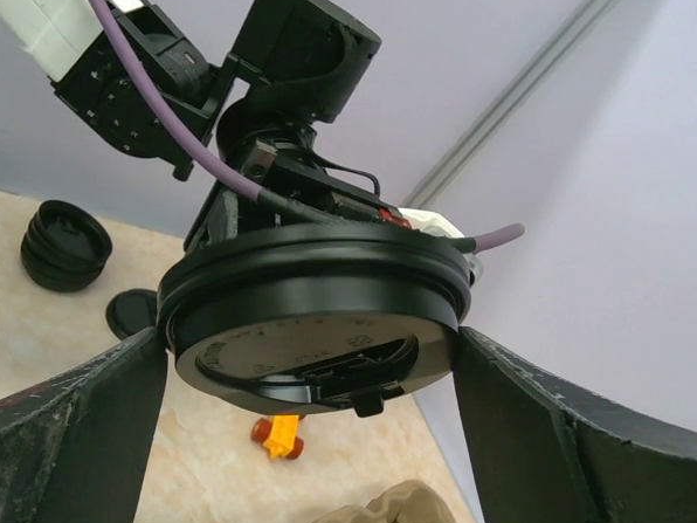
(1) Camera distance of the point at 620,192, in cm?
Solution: About 74.6 cm.
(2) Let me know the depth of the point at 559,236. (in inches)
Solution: About 31.4 in.
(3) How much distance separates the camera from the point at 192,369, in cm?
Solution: About 12.7 cm.
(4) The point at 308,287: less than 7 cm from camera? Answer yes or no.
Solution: No.
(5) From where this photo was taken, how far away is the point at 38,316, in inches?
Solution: About 20.8 in.
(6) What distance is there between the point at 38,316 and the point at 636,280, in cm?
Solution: About 75.3 cm.
